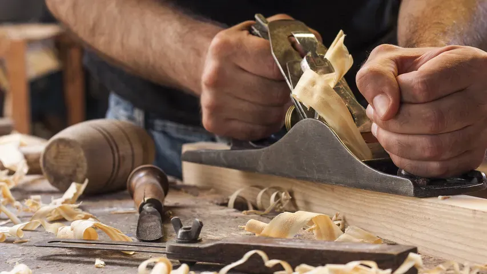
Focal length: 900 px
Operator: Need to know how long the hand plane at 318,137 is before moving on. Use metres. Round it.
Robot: about 0.22m
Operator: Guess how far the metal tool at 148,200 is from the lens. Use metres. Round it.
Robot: about 0.73m
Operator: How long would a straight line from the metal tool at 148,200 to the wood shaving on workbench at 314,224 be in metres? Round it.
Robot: about 0.14m
